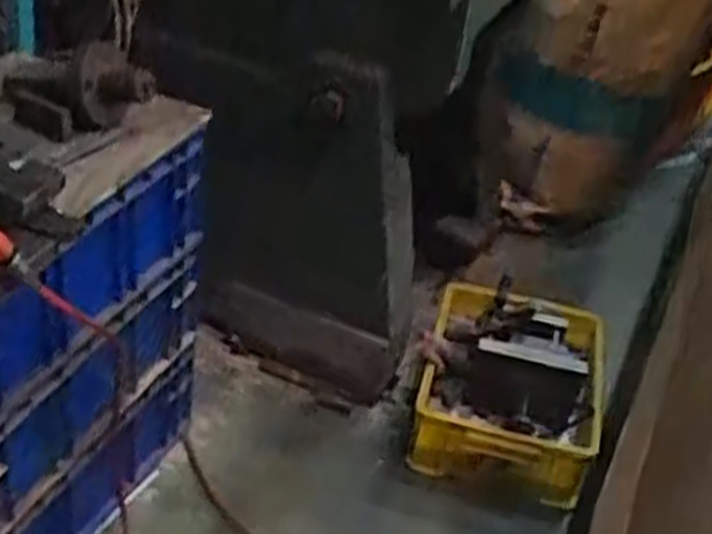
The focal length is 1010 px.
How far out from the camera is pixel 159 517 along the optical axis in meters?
1.271

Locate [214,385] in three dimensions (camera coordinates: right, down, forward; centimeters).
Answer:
(-21.2, 17.8, 150.2)

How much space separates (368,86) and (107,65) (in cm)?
40.8

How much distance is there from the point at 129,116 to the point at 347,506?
669 mm

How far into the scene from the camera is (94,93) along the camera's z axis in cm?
99.4

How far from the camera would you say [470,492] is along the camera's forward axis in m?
1.429

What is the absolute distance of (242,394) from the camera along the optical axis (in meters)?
1.536

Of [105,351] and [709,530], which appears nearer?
[709,530]

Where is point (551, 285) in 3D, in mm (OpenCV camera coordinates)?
(385, 37, 2026)

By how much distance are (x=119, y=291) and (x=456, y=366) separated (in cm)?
57.1

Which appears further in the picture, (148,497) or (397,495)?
(397,495)

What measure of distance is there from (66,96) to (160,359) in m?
0.408

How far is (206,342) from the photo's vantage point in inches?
60.27

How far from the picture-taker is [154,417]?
131.8cm

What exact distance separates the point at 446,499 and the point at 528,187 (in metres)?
0.594

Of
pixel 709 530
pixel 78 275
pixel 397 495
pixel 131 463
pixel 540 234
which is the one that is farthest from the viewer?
pixel 540 234

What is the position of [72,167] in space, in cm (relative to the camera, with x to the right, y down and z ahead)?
(-30.7, -10.8, 107.5)

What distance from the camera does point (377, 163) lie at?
1412 mm

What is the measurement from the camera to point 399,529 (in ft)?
4.564

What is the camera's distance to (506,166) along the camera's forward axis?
169.6cm

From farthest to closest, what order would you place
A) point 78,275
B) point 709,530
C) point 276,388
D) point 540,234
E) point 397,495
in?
1. point 540,234
2. point 276,388
3. point 397,495
4. point 78,275
5. point 709,530

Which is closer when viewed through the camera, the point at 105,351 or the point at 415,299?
the point at 105,351

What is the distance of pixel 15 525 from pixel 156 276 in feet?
1.057
